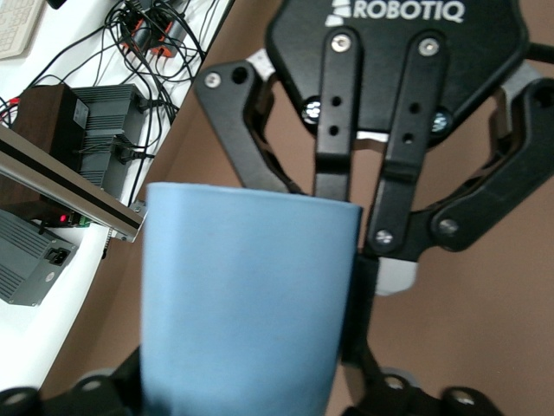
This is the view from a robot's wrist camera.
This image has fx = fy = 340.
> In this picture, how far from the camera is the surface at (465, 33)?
104 millimeters
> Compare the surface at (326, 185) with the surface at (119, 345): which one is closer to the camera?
the surface at (326, 185)
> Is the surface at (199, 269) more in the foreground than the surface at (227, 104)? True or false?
true
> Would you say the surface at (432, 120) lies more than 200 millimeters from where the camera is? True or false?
false
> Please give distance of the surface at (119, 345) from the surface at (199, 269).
533 millimeters
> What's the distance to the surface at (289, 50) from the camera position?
116 millimeters
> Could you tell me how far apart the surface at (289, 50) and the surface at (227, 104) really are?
29 millimeters
